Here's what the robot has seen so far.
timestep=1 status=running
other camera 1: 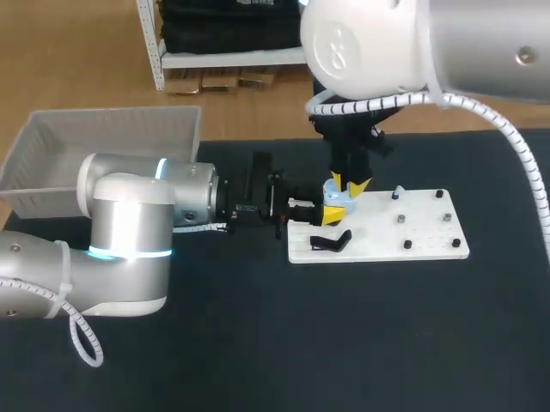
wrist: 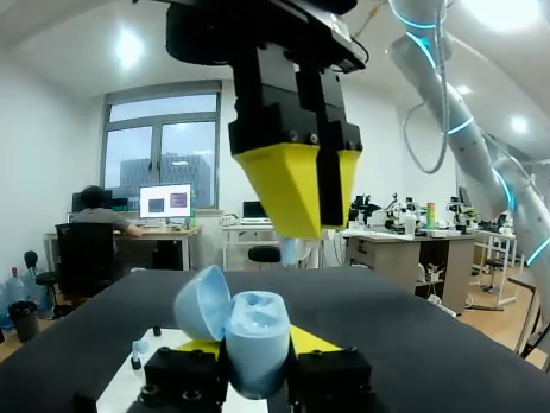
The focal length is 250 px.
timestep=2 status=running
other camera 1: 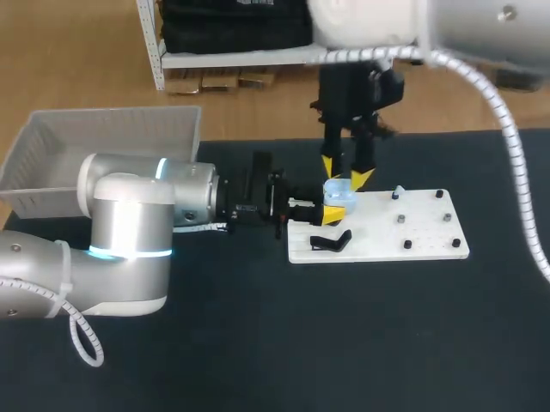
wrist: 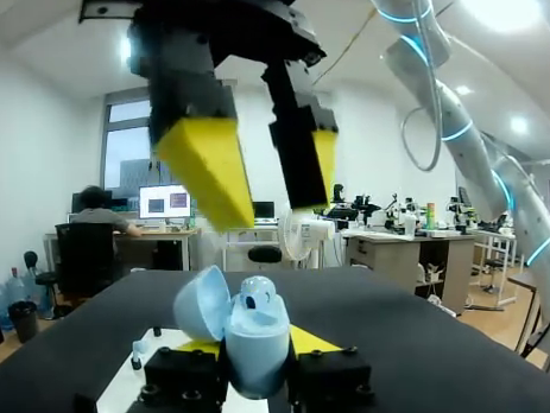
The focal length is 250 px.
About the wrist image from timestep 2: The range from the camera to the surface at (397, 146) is 283 cm.
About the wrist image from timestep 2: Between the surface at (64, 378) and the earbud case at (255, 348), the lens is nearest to the earbud case at (255, 348).
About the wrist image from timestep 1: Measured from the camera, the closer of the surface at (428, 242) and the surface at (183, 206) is the surface at (428, 242).
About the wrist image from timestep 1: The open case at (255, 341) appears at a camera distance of 8 cm.
